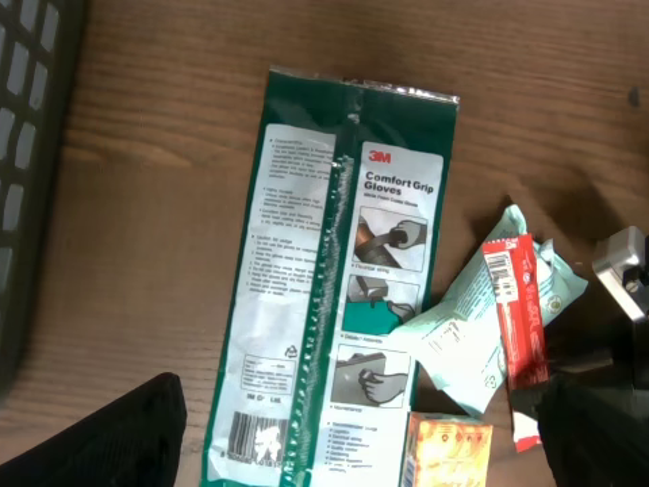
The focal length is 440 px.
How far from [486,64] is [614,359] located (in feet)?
0.738

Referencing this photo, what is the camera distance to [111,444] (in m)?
0.077

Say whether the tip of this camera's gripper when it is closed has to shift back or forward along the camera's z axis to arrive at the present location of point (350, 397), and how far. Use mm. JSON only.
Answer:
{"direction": "forward", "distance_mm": 192}

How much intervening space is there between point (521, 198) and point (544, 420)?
257 mm

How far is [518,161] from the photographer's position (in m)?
0.316

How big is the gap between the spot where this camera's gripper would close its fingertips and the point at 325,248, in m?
0.203

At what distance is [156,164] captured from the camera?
0.311m

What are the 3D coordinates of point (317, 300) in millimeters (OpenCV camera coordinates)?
(-4, 38, 292)

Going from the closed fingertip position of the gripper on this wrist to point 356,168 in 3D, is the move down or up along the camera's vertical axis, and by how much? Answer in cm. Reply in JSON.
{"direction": "up", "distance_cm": 8.6}

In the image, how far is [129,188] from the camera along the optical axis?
1.015 feet

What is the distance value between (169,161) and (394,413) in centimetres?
22.9

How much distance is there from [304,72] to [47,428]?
0.294 meters

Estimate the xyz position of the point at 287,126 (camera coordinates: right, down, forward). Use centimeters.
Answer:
(-2.5, -8.1, 30.7)

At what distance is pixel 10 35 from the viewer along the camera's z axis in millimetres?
246

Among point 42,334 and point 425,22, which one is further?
point 425,22

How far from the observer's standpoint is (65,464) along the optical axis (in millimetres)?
67

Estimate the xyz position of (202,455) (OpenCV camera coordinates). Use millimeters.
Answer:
(-78, 136, 288)

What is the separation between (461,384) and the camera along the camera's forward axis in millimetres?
282

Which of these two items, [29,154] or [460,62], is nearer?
[29,154]

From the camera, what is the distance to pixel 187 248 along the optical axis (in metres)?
0.306

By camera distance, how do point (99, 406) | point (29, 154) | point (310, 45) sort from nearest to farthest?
point (29, 154) → point (99, 406) → point (310, 45)

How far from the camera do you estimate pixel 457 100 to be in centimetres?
31.7

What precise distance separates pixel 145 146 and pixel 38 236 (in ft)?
0.294

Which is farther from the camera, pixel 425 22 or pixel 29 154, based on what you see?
pixel 425 22

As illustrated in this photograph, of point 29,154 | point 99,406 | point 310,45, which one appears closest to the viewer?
point 29,154

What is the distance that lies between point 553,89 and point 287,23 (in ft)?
0.677

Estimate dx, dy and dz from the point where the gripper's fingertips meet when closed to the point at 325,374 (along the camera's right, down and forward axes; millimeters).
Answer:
(-6, 51, 193)
